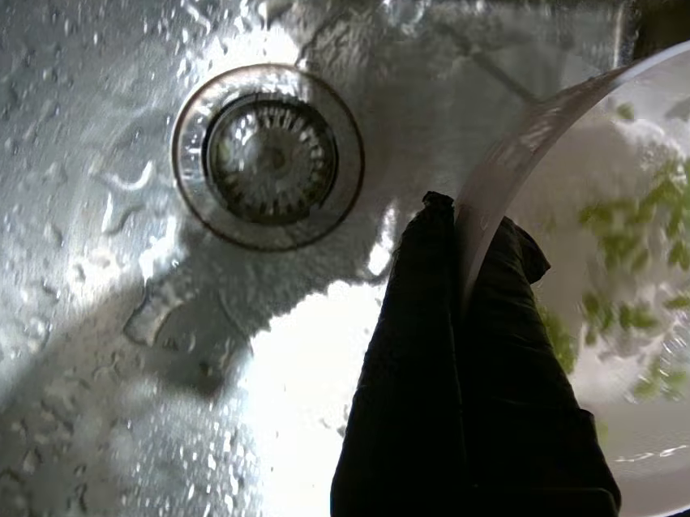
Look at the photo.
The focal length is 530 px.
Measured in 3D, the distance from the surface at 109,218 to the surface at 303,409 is 18 centimetres.
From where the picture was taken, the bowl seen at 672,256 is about 16 centimetres away.
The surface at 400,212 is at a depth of 35 centimetres.
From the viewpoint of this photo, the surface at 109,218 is 34 centimetres away.
